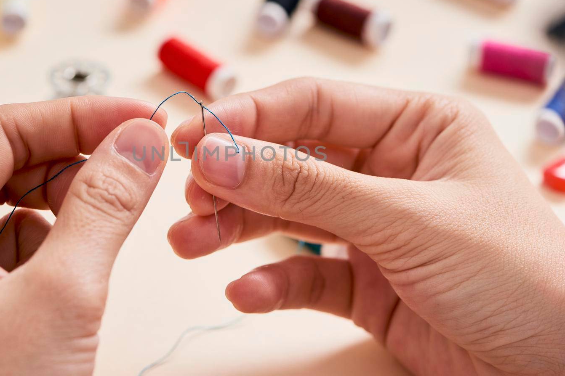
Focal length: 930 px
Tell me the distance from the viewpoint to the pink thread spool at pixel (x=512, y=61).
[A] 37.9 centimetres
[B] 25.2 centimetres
A
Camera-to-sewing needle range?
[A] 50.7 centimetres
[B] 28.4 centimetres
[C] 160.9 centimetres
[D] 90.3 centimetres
B
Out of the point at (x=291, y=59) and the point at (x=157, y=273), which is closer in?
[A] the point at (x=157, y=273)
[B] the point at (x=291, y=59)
A
